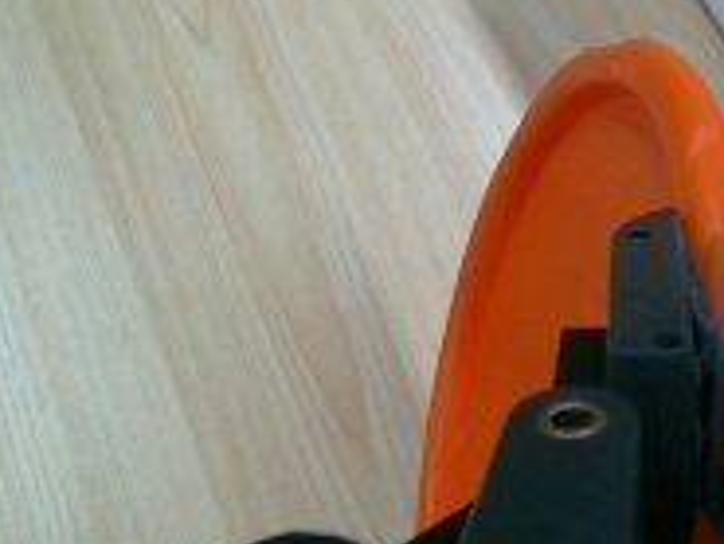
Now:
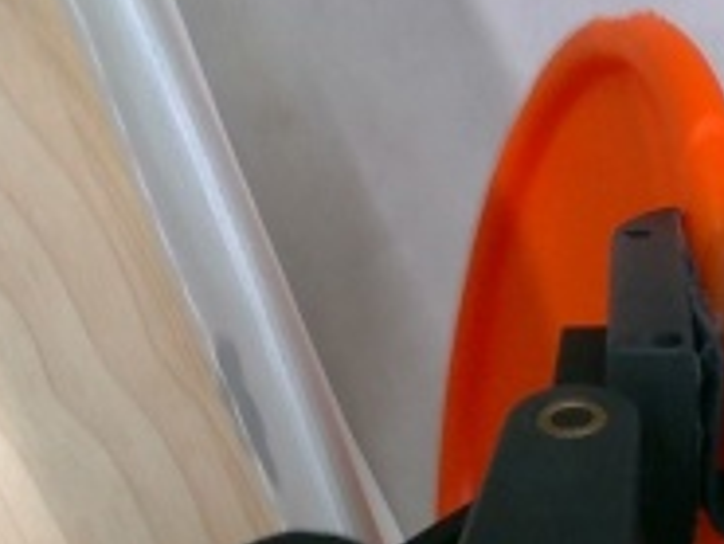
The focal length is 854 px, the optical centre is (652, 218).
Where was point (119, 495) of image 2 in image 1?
out of view
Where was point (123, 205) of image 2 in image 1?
out of view
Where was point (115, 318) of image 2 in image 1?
out of view
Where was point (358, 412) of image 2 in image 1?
out of view
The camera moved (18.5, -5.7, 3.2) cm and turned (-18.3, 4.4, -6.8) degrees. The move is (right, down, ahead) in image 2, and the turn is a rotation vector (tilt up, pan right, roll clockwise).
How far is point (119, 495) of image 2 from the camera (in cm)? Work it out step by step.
Same point in image 1: out of view, so can't triangulate
Depth by eye ≈ 24.7 cm
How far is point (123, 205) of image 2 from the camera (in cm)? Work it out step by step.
Same point in image 1: out of view, so can't triangulate
Depth by eye ≈ 25.4 cm
